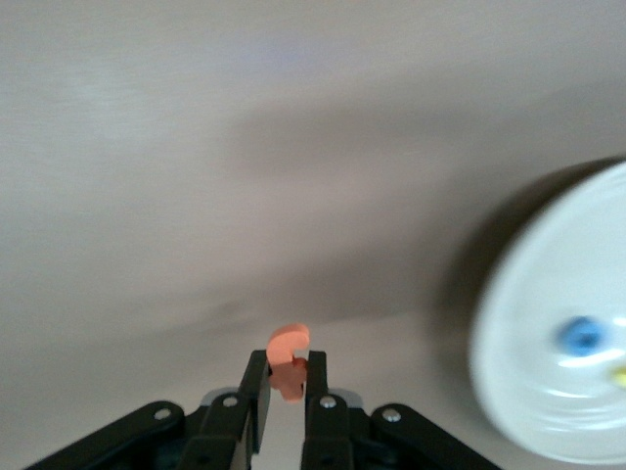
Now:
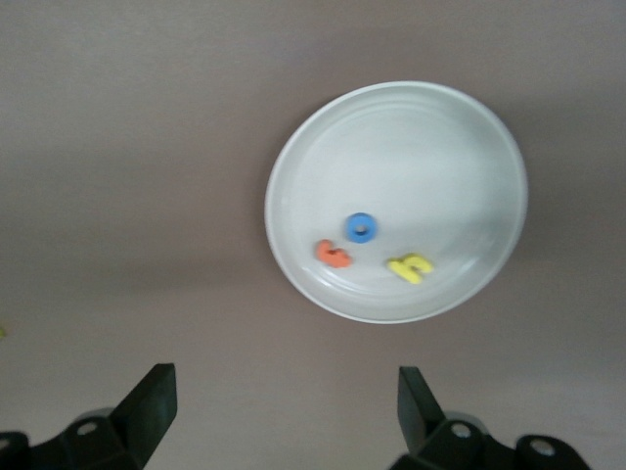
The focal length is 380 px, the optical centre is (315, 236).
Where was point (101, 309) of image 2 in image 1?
out of view
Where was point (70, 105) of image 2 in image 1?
[173, 245]
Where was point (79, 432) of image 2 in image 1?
on the gripper
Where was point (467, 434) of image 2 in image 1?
on the gripper
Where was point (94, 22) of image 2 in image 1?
[208, 127]
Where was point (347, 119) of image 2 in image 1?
[577, 205]
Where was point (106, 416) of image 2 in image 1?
on the gripper
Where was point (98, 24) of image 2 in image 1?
[214, 130]
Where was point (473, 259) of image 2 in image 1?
out of view
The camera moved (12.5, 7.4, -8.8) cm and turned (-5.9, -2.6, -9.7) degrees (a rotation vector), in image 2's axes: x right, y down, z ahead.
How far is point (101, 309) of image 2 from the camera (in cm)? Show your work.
Same point in image 1: out of view, so can't triangulate
Depth by eye ≈ 36.9 cm
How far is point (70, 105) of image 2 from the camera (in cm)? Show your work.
Same point in image 1: (173, 245)
Lens distortion: small
With the camera's turn undone = (173, 245) rotated by (5.9, 2.6, 9.7) degrees = (195, 184)
Parallax in x = 195 - 70 = 125 px
Pixels from centre = 195 - 315 = -120 px
Depth = (focal length · move right - pixels from centre · move ahead) / parallax = (380 · 12.5 - (-120) · (-8.8)) / 125 = (4750 - 1056) / 125 = 3694 / 125 = 29.6 cm
